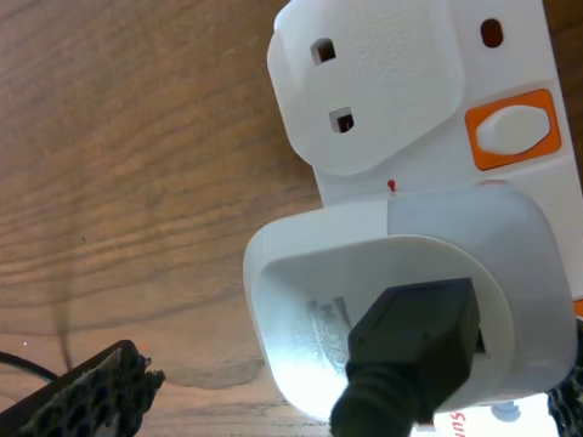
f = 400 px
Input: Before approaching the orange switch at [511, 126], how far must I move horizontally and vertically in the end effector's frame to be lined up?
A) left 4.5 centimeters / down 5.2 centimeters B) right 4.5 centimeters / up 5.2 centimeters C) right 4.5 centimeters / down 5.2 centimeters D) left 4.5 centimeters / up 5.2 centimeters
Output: B)
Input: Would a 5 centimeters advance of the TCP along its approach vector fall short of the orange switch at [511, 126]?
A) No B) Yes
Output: A)
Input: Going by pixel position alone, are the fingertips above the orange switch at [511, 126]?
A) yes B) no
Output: B)
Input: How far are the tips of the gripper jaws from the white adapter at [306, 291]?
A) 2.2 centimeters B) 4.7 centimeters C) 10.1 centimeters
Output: A)
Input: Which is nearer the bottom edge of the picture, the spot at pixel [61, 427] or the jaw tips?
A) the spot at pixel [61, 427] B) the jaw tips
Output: A)
